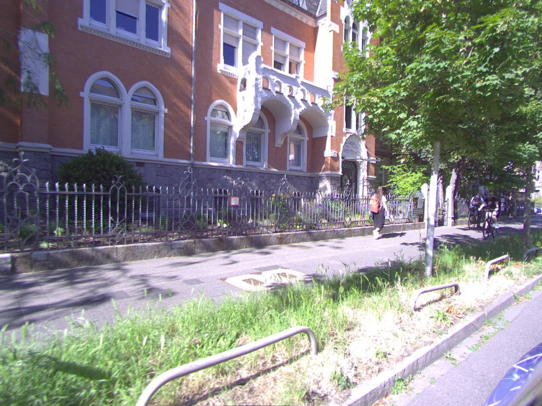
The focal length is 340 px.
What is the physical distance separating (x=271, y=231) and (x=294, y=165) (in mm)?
9869

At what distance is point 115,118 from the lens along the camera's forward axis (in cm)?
1209

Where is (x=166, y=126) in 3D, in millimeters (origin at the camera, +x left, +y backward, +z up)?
(4068, -12921, 2903)

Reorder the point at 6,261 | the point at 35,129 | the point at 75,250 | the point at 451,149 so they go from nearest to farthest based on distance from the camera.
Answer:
the point at 6,261 < the point at 75,250 < the point at 451,149 < the point at 35,129

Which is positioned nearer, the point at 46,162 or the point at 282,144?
the point at 46,162

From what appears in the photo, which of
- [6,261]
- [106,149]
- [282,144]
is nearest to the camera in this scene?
[6,261]

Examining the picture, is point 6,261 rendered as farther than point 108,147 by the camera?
No

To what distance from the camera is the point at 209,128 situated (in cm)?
1425

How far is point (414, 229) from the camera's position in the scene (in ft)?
46.0

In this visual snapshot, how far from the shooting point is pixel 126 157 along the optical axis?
1002cm

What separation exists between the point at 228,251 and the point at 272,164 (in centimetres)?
985

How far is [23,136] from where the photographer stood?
9.25 meters

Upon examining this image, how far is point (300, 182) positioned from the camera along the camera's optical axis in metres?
18.3

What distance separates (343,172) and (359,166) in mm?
2397

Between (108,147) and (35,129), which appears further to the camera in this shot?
(108,147)

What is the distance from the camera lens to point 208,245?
7414 mm

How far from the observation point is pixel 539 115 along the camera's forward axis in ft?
28.9

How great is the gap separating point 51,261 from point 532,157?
36.6ft

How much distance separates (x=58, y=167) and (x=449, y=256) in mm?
10290

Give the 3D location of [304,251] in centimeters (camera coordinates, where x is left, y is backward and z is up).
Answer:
(-80, -815, -112)

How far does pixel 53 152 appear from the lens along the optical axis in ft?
33.7

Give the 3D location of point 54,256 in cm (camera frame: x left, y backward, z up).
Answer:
(358, -538, -86)

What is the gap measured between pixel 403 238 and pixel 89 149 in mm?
10789
